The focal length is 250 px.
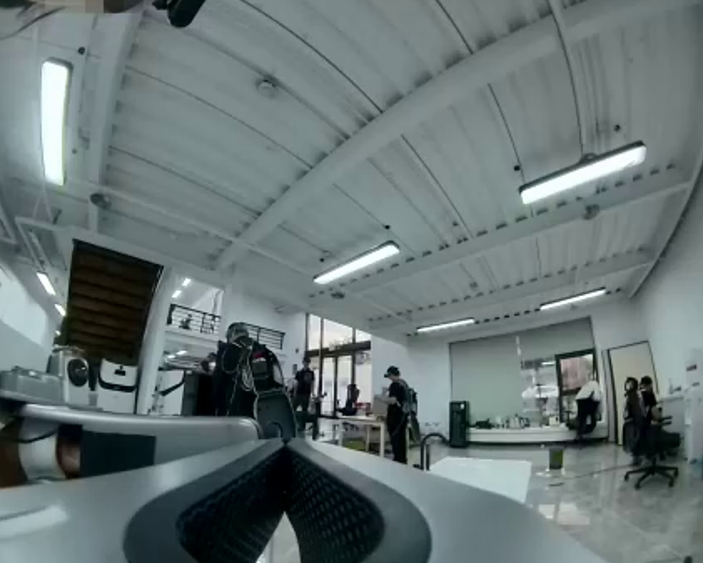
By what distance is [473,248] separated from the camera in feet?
9.748

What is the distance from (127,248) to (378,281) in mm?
3404

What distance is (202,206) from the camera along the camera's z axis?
7.519 feet

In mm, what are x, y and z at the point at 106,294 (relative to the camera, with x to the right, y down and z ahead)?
(-3582, 46, 2651)

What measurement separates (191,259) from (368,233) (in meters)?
2.269

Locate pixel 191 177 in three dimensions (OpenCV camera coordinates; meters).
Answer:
(-1.391, -1.005, 1.965)

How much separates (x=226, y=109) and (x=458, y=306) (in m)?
4.676

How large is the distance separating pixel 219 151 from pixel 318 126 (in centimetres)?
80.6

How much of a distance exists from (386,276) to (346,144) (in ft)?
6.903

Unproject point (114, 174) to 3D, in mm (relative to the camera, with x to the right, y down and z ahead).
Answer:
(-2103, -1127, 1671)

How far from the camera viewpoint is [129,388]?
240.5cm

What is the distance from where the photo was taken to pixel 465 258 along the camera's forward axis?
301.6 cm

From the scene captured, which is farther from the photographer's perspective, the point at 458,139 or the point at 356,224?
the point at 356,224

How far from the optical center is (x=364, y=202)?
250.6 cm

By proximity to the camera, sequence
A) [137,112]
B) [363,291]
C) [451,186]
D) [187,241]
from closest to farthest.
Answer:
[137,112], [451,186], [187,241], [363,291]

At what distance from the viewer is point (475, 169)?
2136 mm

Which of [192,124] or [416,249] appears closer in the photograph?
[192,124]

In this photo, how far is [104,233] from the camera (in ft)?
7.068

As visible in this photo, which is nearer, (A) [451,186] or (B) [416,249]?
(A) [451,186]

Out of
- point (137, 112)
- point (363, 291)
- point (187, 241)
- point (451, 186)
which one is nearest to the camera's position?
point (137, 112)

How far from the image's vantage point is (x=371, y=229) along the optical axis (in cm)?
288.5

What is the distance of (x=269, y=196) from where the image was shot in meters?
2.319

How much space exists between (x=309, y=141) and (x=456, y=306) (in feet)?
13.296
